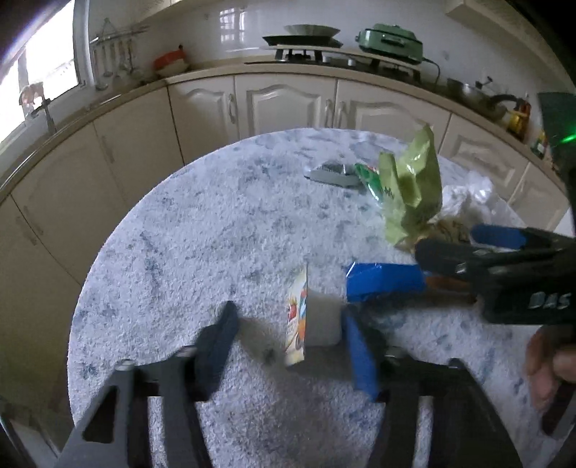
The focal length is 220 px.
Pixel x=285, y=439 or pixel x=115, y=348, which one's closer? Reply in plain English.
Checking pixel x=115, y=348 against pixel x=285, y=439, the one with less depth is pixel x=285, y=439.
In three-dimensional space, how far apart are pixel x=285, y=439 and pixel x=115, y=348? Answer in metres. Round it. Reply in plain English.
The distance separating pixel x=285, y=439 and pixel x=115, y=348 is roughly 0.13 meters.
depth from camera for pixel x=378, y=130
Answer in metres. Round it. Reply in plain English.
The distance from the camera to pixel x=378, y=130 is 0.71 meters.
Which of pixel x=243, y=149 and pixel x=289, y=443 is at the front, depth-wise? Reply in plain English.
The nearer to the camera, of pixel x=243, y=149 and pixel x=289, y=443, is pixel x=289, y=443.
Compute the depth of pixel x=287, y=89 in camera coordinates. Answer in metres. Round it. Reply in plain English.
The camera's distance to pixel x=287, y=89 comes out to 0.69 meters.
Tell me the distance from the viewpoint to pixel x=314, y=235. Answer in metres. Round it. Reply in plain English.
Judging by eye, pixel x=314, y=235 is 0.19 meters from the camera.
Give the 3D distance separating pixel x=289, y=443 and pixel x=378, y=130. Answer in metres. Round it. Reply in plain English.
In the real scene, pixel x=289, y=443 and pixel x=378, y=130 are separated by 0.88 meters, point to point.
